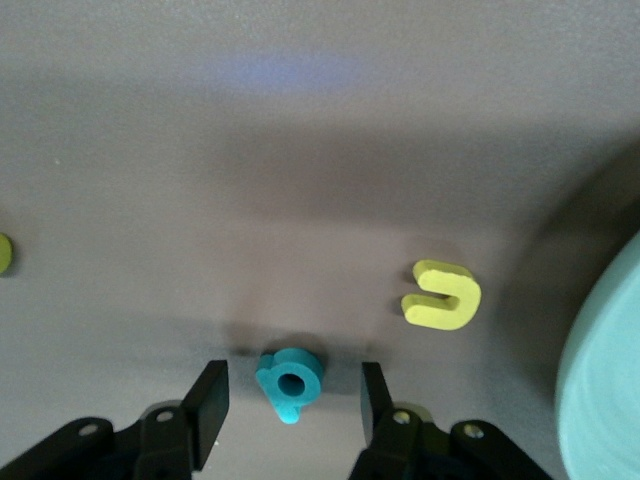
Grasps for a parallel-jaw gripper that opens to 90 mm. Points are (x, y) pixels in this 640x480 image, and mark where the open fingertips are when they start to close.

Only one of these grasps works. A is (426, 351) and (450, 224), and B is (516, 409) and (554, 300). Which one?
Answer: A

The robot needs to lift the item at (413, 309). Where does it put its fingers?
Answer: [[375, 285], [502, 301]]

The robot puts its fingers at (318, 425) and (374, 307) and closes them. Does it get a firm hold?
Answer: No

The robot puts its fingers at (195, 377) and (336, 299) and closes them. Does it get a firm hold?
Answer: No

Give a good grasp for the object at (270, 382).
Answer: [[245, 393], [350, 368]]

